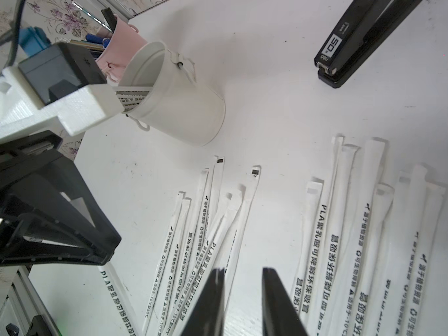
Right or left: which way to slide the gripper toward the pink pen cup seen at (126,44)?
Left

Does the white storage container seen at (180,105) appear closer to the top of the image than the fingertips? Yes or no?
Yes

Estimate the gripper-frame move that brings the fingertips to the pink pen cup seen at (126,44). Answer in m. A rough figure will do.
Left by 0.20 meters, up by 0.08 meters, forward by 0.36 meters

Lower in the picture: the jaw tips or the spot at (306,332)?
The spot at (306,332)

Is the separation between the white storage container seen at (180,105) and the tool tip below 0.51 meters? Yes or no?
Yes

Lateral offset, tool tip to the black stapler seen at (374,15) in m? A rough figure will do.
Right by 0.13 meters

